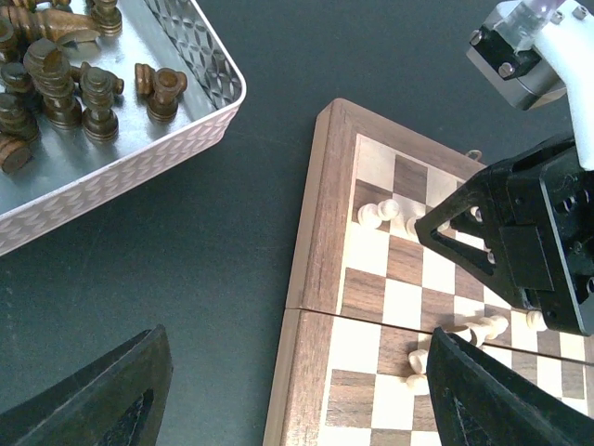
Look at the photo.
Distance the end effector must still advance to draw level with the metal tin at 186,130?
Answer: approximately 9.9 cm
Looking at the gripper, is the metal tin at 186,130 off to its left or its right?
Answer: left
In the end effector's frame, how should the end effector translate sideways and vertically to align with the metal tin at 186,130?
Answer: left: 5.5 cm; up: 3.8 cm
